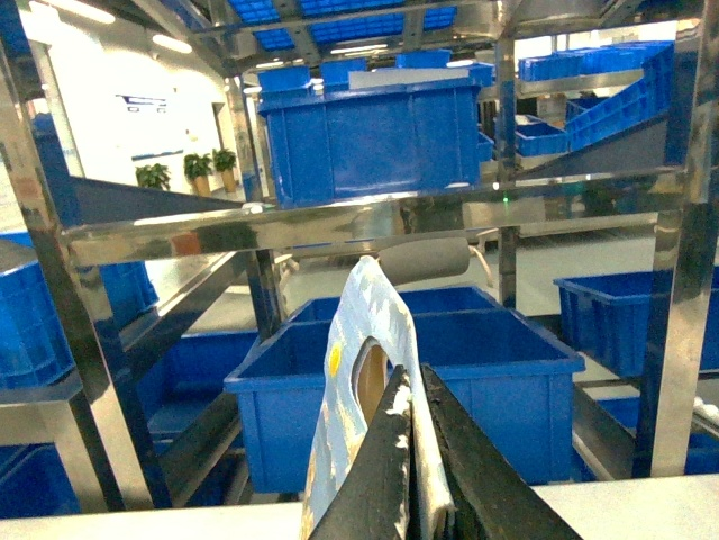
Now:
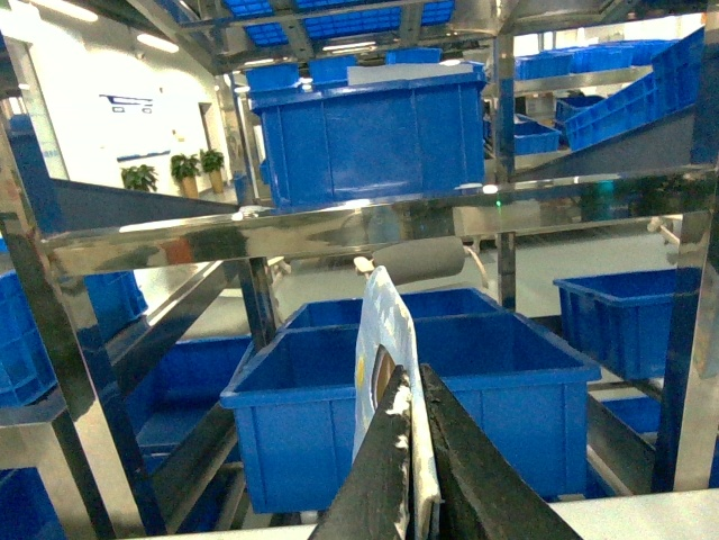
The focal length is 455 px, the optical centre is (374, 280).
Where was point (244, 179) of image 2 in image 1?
[253, 178]
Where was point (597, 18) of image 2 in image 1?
[597, 22]
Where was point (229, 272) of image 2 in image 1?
[237, 268]
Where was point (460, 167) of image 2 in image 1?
[454, 167]
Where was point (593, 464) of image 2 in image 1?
[580, 452]
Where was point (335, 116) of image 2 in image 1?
[336, 118]
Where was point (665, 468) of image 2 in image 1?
[643, 455]
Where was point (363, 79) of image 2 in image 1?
[363, 83]
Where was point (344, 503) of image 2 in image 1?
on the gripper
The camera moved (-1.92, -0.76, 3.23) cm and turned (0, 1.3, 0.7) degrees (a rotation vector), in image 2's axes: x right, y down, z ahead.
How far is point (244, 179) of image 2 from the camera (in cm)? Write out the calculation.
In image 1: (253, 178)
Lens distortion: small
With the camera's turn undone = (253, 178) rotated by (0, -1.3, -0.7) degrees = (241, 179)
Parallax in x = 241 - 244 = -3 px, too small to triangulate
Depth by eye ~ 108.1 cm
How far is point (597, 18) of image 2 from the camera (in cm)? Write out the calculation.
In image 1: (597, 22)
Lens distortion: small
With the camera's turn undone = (597, 22) rotated by (0, -1.3, -0.7) degrees = (581, 22)
Parallax in x = 581 - 597 = -16 px
Pixels from centre = 581 - 374 = 207 px
Depth = (focal length * move right - pixels from centre * move ahead) / parallax = (455 * (-1.92) - 207 * 3.23) / (-16) = (-873.6 - 668.61) / (-16) = -1542.21 / (-16) = 96.4 cm
